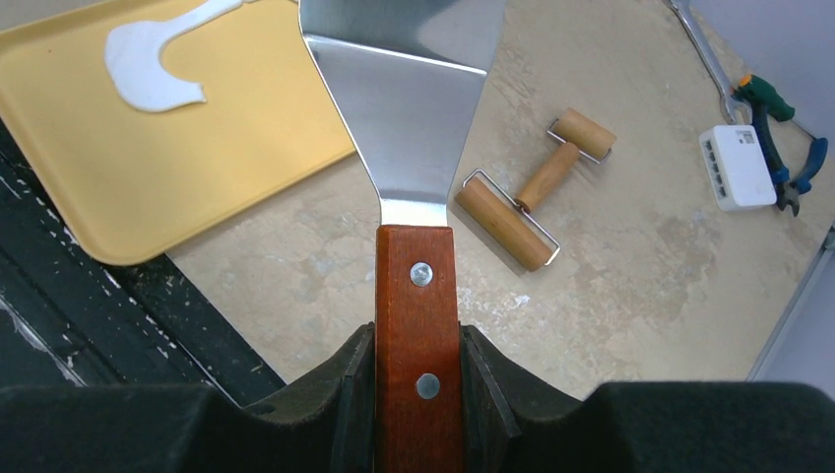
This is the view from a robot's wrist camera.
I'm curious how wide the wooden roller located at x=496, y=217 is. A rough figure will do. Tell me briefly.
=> Around 3 centimetres, I'd say.
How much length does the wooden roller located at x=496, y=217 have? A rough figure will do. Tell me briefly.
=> Maybe 10 centimetres.
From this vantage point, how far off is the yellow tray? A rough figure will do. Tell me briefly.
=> Maybe 35 centimetres.
